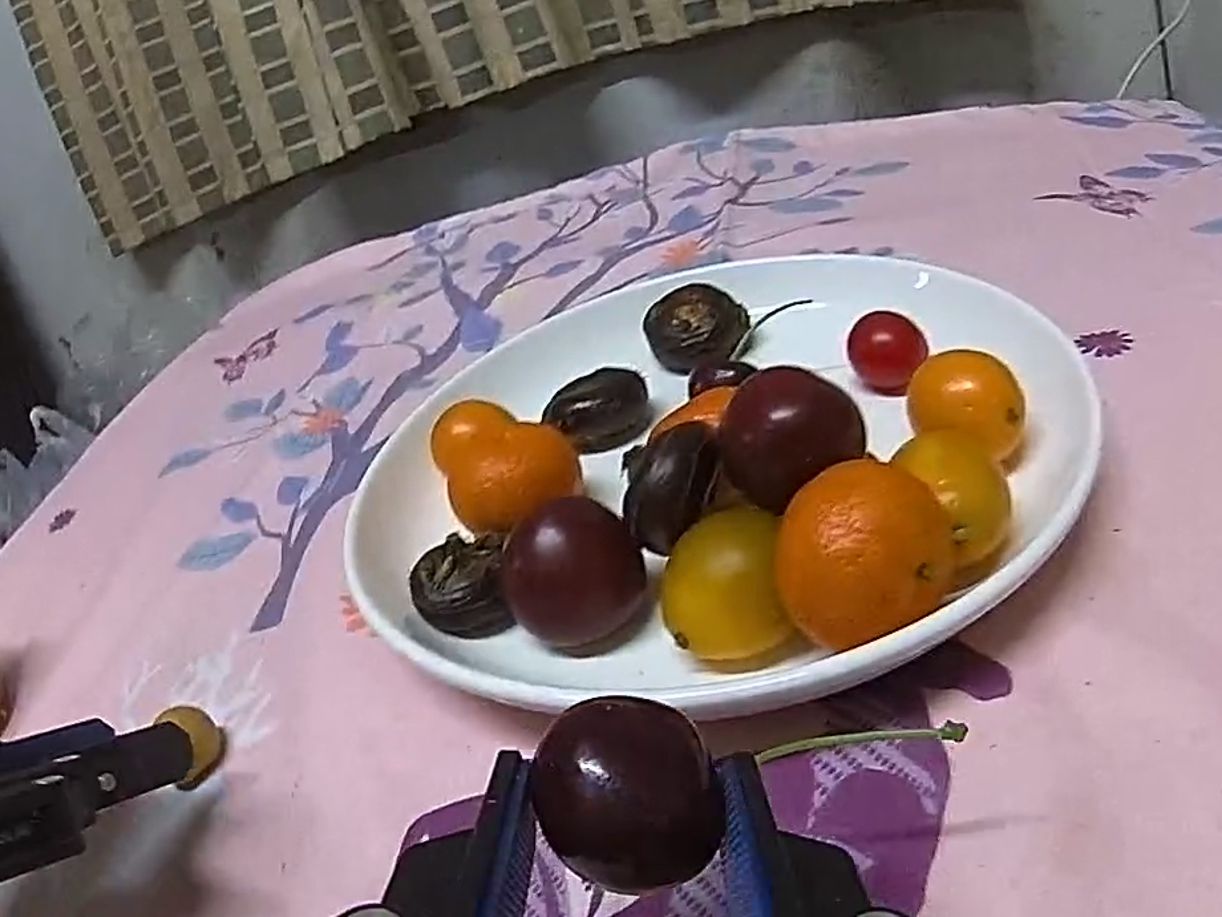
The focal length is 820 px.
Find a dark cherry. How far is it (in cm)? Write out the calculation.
Location: (626, 795)
Opposite edges: (595, 699), (653, 890)
Size in the image = √((653 − 595)² + (890 − 699)²) = 200 px
True size ≈ 3.0 cm
Depth = focal length × true size / size in the image = 820 × 3.0 / 200 = 12.3 cm
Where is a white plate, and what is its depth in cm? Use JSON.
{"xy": [397, 513], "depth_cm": 29.1}
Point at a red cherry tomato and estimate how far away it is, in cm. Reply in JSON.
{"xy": [885, 346], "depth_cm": 28.0}
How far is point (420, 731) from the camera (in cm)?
23.4
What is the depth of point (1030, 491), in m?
0.221
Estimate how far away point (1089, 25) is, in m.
0.774
